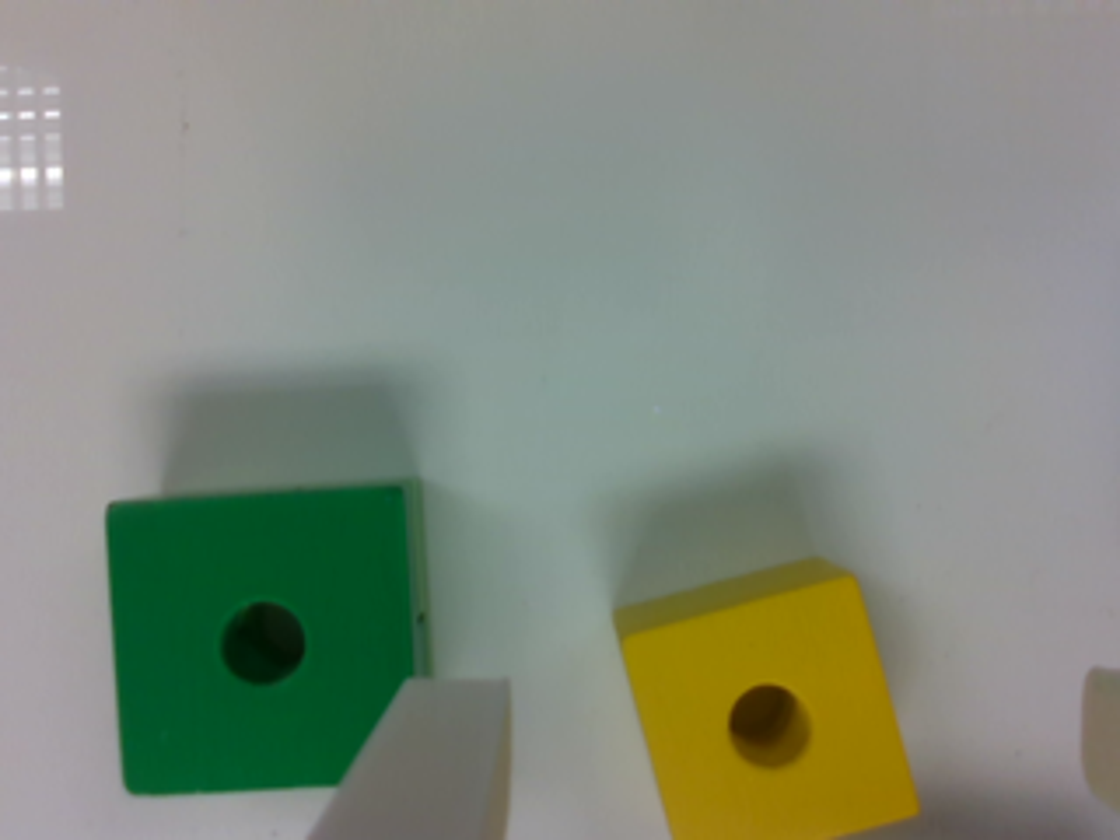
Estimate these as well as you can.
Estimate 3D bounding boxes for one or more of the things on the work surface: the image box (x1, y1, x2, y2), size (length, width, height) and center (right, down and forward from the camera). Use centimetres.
1. green cube with hole: [105, 483, 427, 794]; [6.2, 5.9, 2.9]; [-5.9, 4.4, 23.3] cm

